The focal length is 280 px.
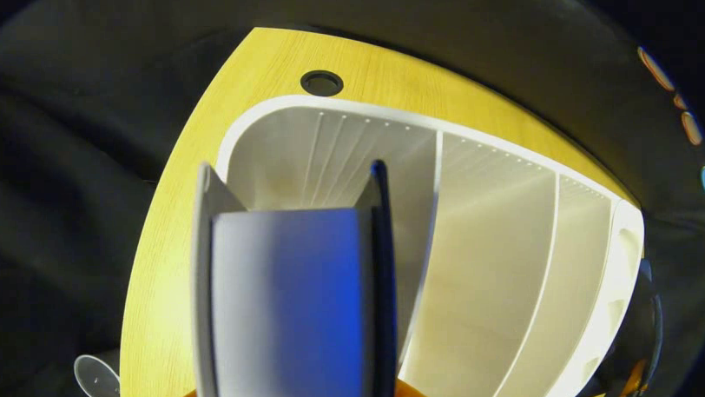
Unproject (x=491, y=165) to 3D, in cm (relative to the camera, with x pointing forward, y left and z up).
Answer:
(13.8, -7.6, 2.3)

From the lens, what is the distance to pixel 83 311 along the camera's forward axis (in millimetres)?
404

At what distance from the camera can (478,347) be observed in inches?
6.41

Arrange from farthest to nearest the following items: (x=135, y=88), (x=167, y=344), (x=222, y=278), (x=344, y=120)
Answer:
1. (x=135, y=88)
2. (x=167, y=344)
3. (x=344, y=120)
4. (x=222, y=278)

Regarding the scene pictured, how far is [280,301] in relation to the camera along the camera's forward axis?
64 millimetres

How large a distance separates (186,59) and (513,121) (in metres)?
0.523

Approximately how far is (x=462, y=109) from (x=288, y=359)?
1.376 ft

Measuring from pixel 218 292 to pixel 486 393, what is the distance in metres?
0.191

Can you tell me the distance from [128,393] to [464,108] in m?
0.601

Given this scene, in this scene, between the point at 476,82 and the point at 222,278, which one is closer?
the point at 222,278

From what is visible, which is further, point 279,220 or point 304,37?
point 304,37

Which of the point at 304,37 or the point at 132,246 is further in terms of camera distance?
the point at 132,246

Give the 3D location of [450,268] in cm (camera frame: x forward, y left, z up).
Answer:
(23.3, -9.0, -6.8)

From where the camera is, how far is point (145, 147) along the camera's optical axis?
1.332 ft

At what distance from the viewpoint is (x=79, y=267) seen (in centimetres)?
36.4

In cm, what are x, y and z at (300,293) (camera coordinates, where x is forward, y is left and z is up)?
(6.5, 1.3, -2.7)

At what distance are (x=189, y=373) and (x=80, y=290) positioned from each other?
519 mm

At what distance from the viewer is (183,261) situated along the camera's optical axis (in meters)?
0.218

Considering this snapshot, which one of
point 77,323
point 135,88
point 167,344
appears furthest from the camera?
point 77,323

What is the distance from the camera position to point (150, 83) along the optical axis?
30.3 cm

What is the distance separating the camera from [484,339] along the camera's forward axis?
0.161 meters

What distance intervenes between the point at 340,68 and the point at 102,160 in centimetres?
43.5

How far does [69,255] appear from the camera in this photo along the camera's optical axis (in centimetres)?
33.1
